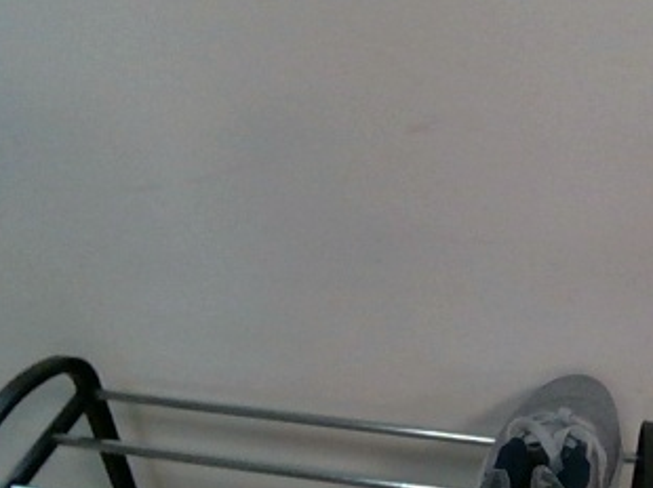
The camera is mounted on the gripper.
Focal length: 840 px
1. Distance of the shelved sneaker at (576, 419) from camera < 1000 mm? (yes/no)
yes
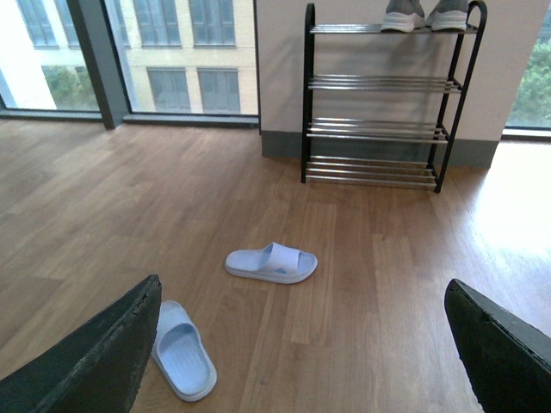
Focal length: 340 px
2. Distance of the surface at (61, 157) from camera < 1000 mm? (yes/no)
no
